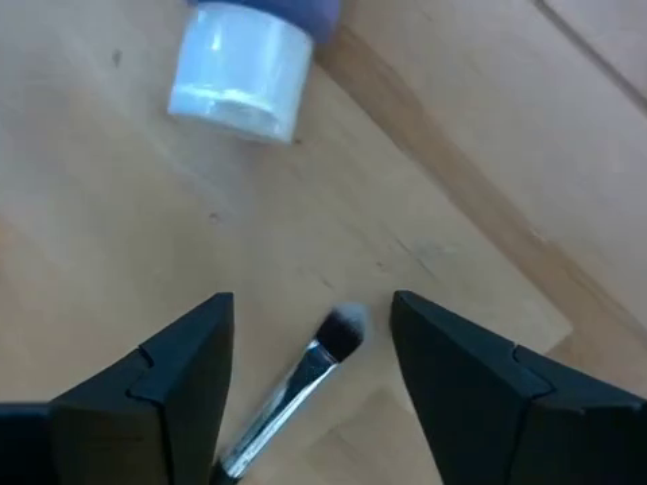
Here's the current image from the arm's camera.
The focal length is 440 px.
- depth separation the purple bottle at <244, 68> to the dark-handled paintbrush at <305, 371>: 0.035 metres
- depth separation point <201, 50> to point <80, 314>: 0.036 metres
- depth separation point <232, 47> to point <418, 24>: 0.026 metres
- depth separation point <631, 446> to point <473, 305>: 0.064 metres
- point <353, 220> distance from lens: 0.111 metres
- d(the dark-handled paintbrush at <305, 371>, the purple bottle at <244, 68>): 0.076 metres
